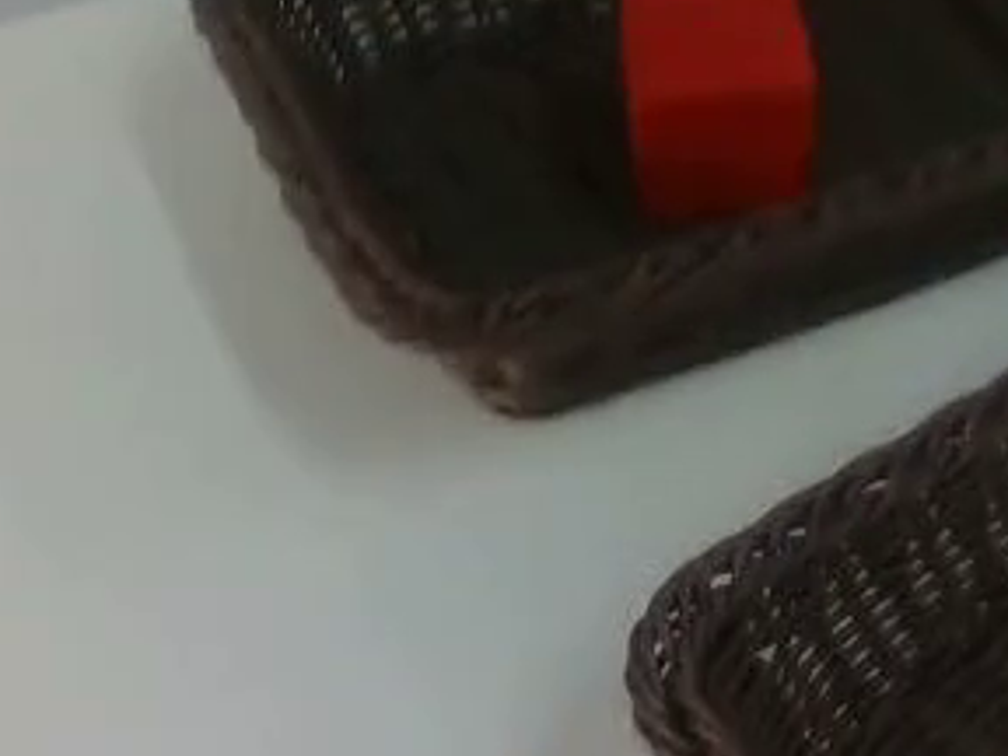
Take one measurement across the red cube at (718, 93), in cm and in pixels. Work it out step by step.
Physical size ≈ 5.1 cm
Edges: (626, 101), (814, 86)
Size in the image = √((814 − 626)² + (101 − 86)²) = 189 px
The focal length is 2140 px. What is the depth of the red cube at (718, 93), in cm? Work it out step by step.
Distance = focal length × physical size / size in the image = 2140 × 5.1 / 189 = 57.7 cm
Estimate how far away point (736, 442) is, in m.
0.580
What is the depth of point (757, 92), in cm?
57.4
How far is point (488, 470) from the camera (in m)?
0.575
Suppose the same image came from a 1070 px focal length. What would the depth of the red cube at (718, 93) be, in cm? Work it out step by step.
Distance = focal length × physical size / size in the image = 1070 × 5.1 / 189 = 28.9 cm
